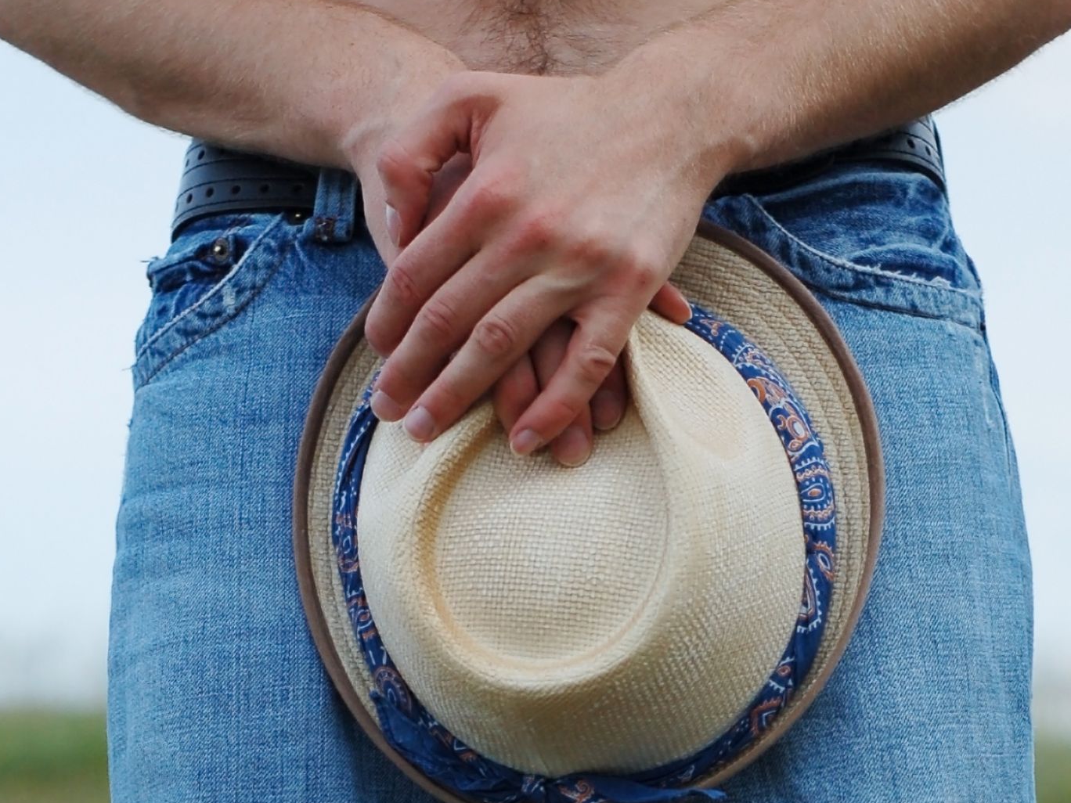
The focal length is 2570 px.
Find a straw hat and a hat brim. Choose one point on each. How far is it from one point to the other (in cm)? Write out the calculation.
Straw hat: pixel (602, 562), depth ≈ 102.3 cm
Hat brim: pixel (736, 304), depth ≈ 111.7 cm
Difference in the image plane ≈ 12.3 cm
Depth difference = 111.7 - 102.3 = 9.4 cm
Total distance = sqrt(difference in the image plane^2 + depth difference^2) = sqrt(12.3^2 + 9.4^2) = 15.5 cm
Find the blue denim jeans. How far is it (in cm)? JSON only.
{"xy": [236, 570], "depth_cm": 112.6}
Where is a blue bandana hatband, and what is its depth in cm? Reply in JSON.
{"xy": [635, 785], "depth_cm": 103.9}
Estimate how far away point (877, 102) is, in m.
1.129
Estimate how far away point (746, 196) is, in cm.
113.9
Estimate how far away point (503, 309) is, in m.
1.019
